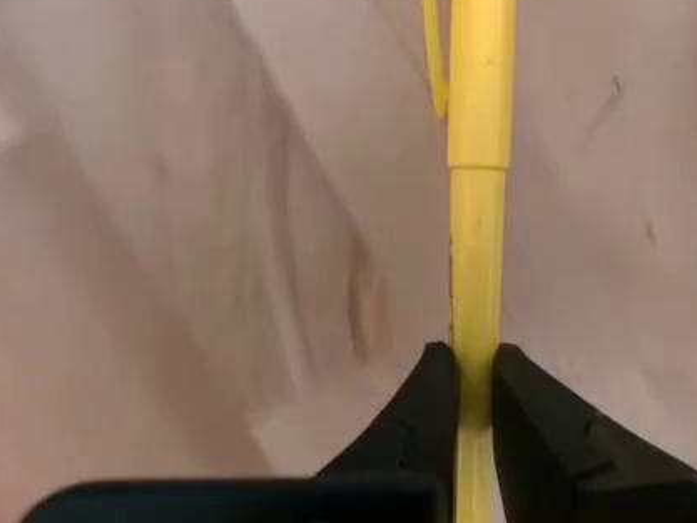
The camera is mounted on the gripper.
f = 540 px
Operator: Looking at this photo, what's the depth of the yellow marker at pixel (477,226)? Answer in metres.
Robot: The yellow marker at pixel (477,226) lies at roughly 0.093 metres from the camera.
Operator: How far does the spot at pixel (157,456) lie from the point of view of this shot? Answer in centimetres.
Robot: The spot at pixel (157,456) has a depth from the camera of 13.1 centimetres.
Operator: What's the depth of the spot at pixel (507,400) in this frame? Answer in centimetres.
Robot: The range from the camera to the spot at pixel (507,400) is 8.1 centimetres.
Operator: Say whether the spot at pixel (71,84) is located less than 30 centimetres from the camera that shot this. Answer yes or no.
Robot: Yes
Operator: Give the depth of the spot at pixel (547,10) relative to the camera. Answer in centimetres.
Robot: The estimated depth of the spot at pixel (547,10) from the camera is 11.0 centimetres.
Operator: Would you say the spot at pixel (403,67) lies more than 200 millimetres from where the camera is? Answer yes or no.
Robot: No
